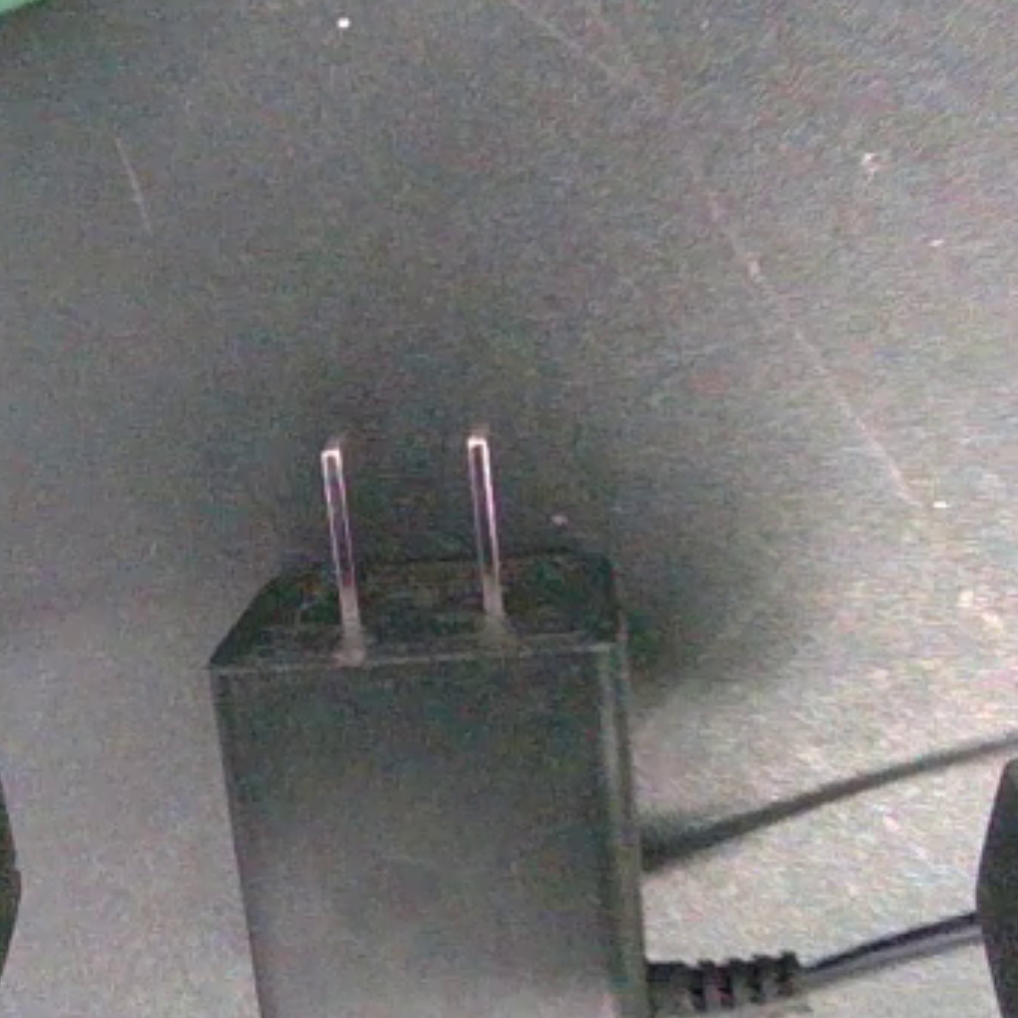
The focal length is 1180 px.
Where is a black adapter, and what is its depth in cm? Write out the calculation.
Location: (418, 716)
Edges: (233, 807), (628, 780)
Span in the image = sqrt((628 - 233)^2 + (807 - 780)^2) = 396 px
Real span: about 3.3 cm
Depth = focal length * real span / span in the image = 1180 * 3.3 / 396 = 9.8 cm
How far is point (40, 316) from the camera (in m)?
0.116
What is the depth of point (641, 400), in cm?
11.8
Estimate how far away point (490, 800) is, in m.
0.096
